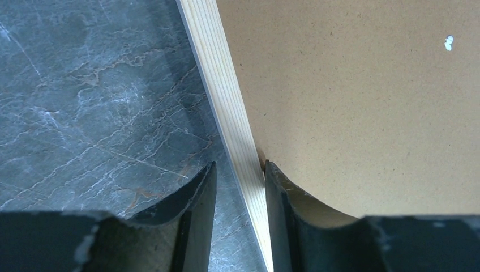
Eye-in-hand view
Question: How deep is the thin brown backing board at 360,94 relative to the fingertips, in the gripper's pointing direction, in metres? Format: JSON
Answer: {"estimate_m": 0.040}

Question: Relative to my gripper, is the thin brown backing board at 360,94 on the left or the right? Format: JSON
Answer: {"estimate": "right"}

